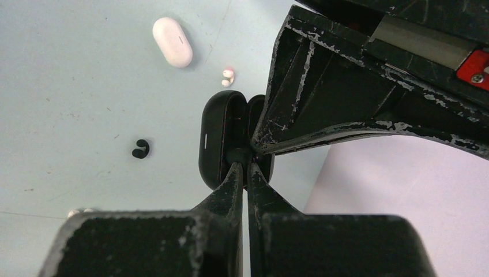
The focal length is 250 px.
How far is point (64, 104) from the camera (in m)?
0.29
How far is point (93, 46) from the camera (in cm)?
29.8
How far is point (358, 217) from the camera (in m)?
0.04
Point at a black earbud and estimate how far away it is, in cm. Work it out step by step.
Position in the image: (139, 154)
Edges: (137, 158), (145, 140)
Span in the image = sqrt((145 - 137)^2 + (158 - 140)^2) = 20 px
Actual span: about 2.7 cm
Distance from the camera = focal length * actual span / span in the image = 250 * 2.7 / 20 = 33.8 cm
